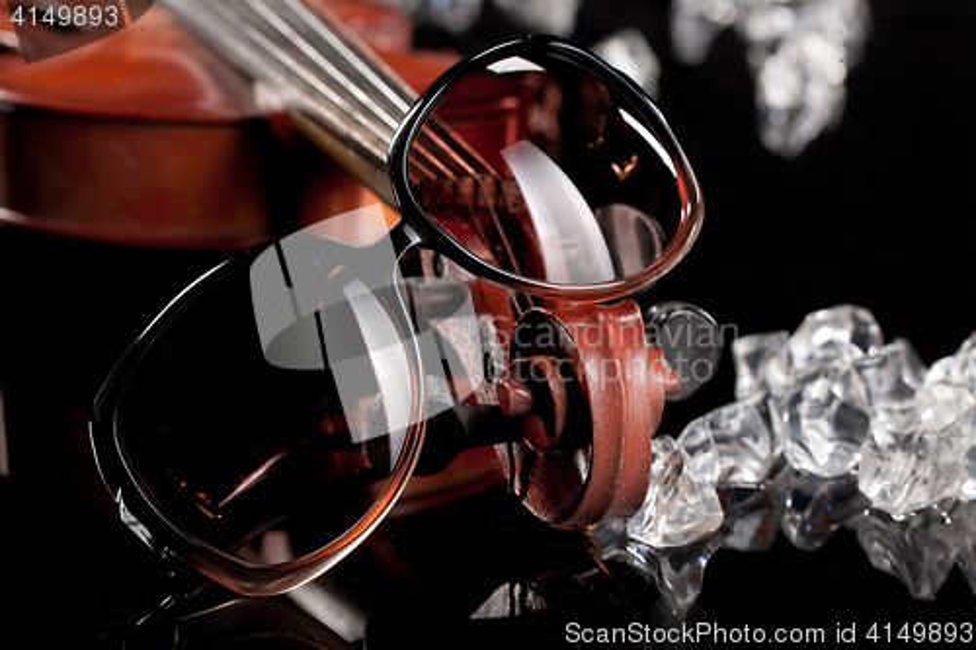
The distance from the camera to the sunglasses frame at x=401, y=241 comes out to 25.7 cm.
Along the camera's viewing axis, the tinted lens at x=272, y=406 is 24.9 cm out.
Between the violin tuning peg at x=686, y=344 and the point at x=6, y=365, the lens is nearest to the violin tuning peg at x=686, y=344.
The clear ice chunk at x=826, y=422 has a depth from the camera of 29.4 cm.
